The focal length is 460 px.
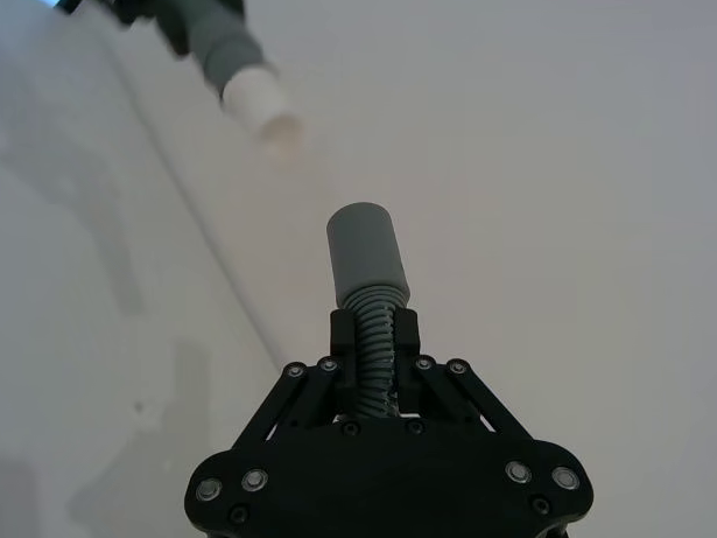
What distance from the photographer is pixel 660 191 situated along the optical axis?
16.39 inches

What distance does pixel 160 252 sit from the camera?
14.76 inches

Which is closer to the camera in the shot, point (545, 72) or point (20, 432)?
point (20, 432)

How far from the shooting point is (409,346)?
158 millimetres

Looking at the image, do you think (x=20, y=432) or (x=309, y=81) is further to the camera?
(x=309, y=81)

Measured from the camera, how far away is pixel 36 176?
0.36 meters

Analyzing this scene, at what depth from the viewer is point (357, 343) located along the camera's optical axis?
0.540 feet

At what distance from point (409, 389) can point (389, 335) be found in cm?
2.3

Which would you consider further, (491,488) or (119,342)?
(119,342)

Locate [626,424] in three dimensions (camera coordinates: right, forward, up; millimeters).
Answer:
(240, 412, -139)

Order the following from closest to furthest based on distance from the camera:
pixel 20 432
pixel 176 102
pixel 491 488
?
pixel 491 488 < pixel 20 432 < pixel 176 102

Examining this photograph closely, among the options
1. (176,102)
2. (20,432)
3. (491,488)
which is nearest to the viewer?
(491,488)

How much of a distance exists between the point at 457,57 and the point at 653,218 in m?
0.24

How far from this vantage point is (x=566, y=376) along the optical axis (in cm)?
42.6

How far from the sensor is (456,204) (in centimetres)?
43.8

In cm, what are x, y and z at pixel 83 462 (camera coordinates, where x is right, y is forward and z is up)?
(-17.3, 28.3, -12.2)

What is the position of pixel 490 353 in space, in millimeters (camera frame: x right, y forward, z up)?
(122, 427, -78)

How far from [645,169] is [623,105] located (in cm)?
6.3

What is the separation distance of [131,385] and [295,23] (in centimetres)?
36.4

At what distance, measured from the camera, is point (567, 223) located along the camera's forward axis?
42.8 cm

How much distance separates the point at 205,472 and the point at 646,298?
1.400 feet

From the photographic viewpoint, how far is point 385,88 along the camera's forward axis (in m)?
0.45
